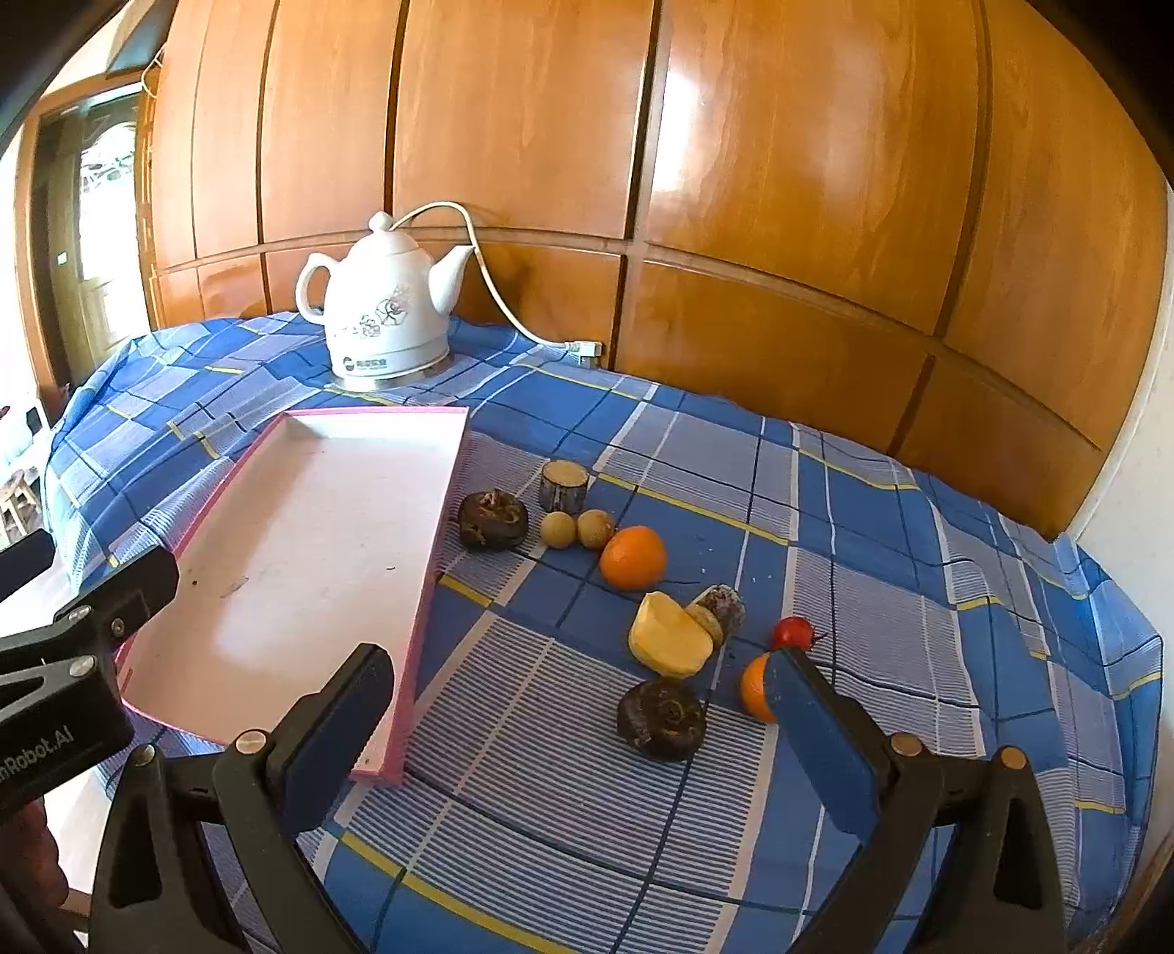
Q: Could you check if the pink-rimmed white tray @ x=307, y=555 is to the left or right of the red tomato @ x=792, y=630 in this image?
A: Left
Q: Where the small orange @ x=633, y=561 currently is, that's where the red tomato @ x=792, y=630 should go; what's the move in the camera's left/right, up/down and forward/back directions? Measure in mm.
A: Left by 95 millimetres, up by 41 millimetres and forward by 21 millimetres
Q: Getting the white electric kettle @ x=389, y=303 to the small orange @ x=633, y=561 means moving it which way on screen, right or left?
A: Right
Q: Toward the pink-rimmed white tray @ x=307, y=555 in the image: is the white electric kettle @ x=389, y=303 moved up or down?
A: Down
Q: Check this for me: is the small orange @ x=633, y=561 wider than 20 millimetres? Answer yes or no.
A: Yes
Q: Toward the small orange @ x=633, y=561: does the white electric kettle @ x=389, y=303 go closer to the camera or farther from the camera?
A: Closer
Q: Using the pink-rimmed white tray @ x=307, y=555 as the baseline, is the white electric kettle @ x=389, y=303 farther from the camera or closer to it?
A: Farther
